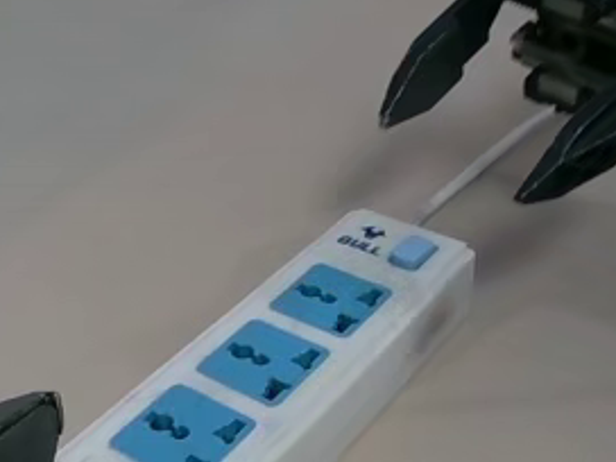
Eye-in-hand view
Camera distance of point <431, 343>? 35.6 cm
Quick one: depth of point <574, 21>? 36.3 cm
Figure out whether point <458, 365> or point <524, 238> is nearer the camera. point <458, 365>
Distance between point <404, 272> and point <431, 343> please 3.0 cm
